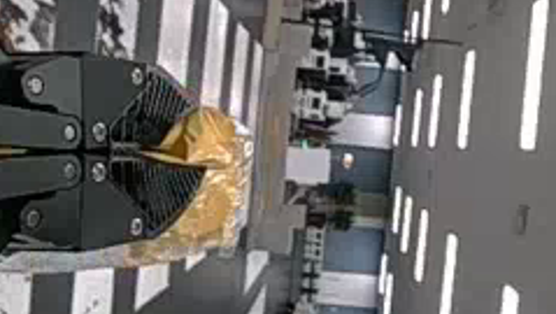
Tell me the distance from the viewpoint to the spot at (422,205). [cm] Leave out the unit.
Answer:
898.2
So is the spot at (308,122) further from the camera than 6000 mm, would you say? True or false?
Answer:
true
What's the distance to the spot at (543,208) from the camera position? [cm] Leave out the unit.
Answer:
351.2
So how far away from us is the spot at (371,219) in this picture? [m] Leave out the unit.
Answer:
15.484
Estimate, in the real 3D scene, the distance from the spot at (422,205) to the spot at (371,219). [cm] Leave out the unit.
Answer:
659.3
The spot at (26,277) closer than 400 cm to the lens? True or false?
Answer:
true
